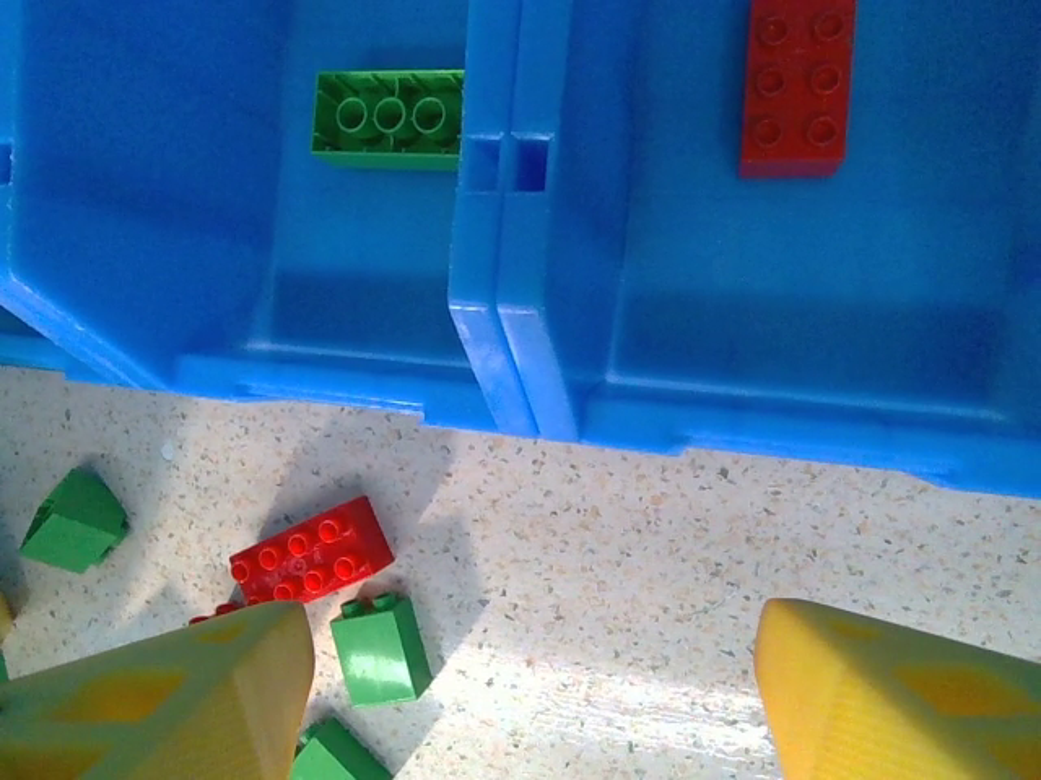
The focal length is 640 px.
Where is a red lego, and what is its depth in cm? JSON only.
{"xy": [801, 39], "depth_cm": 20.0}
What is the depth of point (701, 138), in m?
0.228
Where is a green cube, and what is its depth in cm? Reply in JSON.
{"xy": [77, 527], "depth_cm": 29.0}
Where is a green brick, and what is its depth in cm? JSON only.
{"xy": [378, 637], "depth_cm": 26.0}
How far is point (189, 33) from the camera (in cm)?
22.6
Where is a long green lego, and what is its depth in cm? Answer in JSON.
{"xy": [396, 121], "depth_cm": 24.5}
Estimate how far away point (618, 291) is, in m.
0.237
